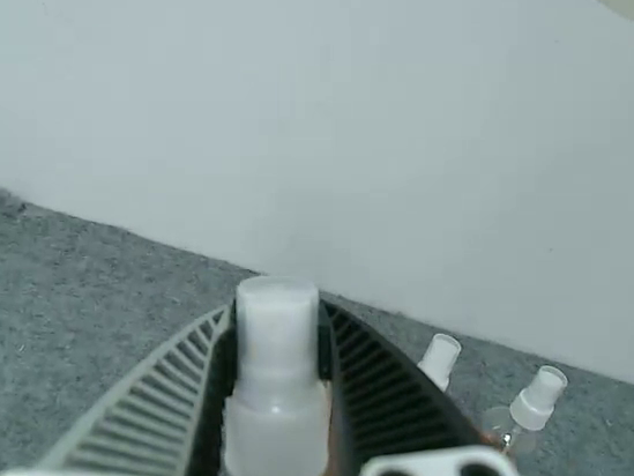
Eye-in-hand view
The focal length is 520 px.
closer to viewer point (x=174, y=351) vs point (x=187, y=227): point (x=174, y=351)
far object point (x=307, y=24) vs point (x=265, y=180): point (x=265, y=180)
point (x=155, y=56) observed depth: 45.8 cm
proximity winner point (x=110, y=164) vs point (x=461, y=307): point (x=110, y=164)
